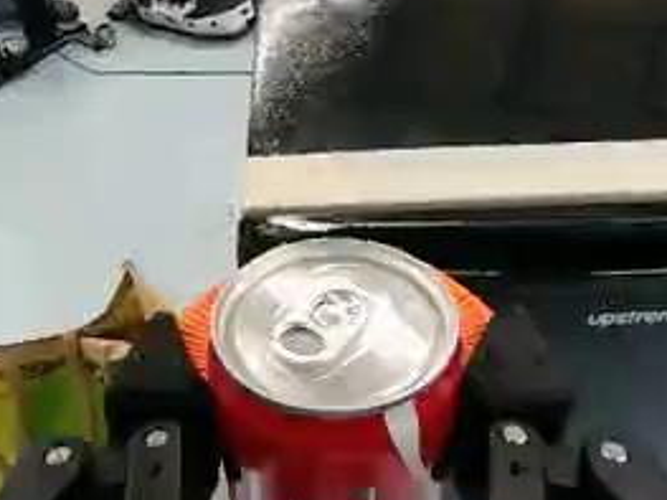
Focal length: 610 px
**I'd like the distance from the camera to the surface at <226, 343>. Give it in cm.**
12.5

**Depth of the surface at <133, 87> from the viewer in cm?**
199.2

**the surface at <376, 199> vs the surface at <650, 430>, which is further away**
surface at <650, 430>

**What margin of depth does the surface at <67, 234> have over the surface at <640, 272> in cm?**
113.3

**Estimate the distance that separates the surface at <133, 87> and the surface at <138, 247>. Give it in cm.**
79.3

**Straight-line distance, the surface at <640, 272> to the surface at <376, 199> in cm?**
15.5

**Give the depth of the surface at <138, 247> relative to the camera. Give it in cm.**
145.0

**What is the Euclidean distance between the surface at <226, 343> and the surface at <650, 430> in cm?**
43.9

